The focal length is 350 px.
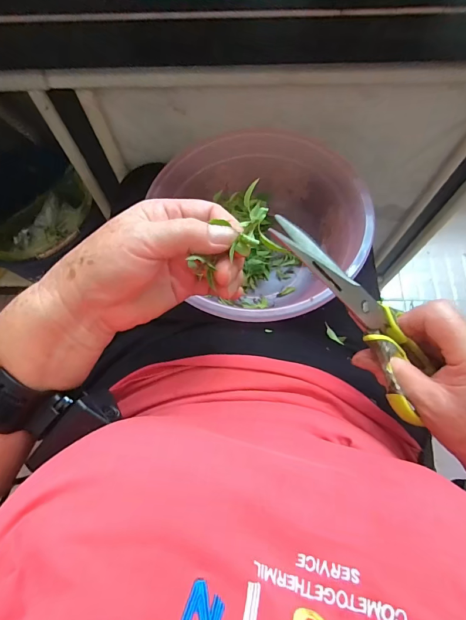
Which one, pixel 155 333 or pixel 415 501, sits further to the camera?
pixel 155 333

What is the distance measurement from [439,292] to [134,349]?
104.0 centimetres

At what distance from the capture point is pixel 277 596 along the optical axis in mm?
156

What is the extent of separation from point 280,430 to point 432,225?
0.67 m

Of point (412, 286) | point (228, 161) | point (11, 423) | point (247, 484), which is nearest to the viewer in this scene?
point (247, 484)

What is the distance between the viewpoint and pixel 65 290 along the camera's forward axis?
219mm

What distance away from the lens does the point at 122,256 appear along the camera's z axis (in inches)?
8.32

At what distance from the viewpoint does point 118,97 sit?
457 mm

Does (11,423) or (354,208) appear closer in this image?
(11,423)

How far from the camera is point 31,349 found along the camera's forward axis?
0.737 ft

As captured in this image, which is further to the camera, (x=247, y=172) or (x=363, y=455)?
(x=247, y=172)

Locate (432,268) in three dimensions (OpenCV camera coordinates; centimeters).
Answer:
(63.3, -13.3, 112.4)

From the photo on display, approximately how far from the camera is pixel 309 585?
16.4 cm

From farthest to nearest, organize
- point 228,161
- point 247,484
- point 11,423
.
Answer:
1. point 228,161
2. point 11,423
3. point 247,484

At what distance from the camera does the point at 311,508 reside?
0.608ft

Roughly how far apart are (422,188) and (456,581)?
1.969 feet

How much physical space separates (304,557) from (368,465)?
0.08 meters

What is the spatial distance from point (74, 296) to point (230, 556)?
0.17 m

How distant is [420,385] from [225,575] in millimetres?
175

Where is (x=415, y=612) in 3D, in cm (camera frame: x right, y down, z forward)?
(8.1, 13.5, 15.8)

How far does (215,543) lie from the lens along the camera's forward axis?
0.17 meters

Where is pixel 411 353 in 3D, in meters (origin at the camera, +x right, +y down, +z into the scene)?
(0.143, 0.035, 0.284)

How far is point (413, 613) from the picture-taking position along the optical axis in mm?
157
